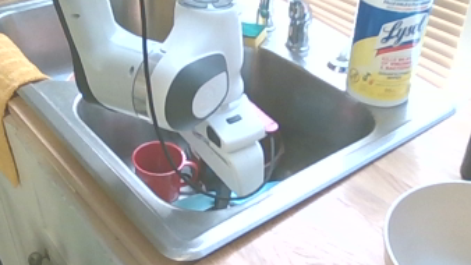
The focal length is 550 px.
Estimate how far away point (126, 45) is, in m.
0.64
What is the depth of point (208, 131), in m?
0.71
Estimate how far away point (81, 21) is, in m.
0.59
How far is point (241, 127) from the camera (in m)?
0.70
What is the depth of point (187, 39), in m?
0.62
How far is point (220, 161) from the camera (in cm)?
75.4
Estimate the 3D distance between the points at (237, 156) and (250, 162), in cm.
2.0
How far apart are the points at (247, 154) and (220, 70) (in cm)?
13.1
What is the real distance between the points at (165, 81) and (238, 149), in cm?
16.0
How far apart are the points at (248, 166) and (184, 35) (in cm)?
19.5
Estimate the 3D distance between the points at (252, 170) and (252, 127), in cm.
5.9
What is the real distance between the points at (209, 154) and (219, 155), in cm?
3.3
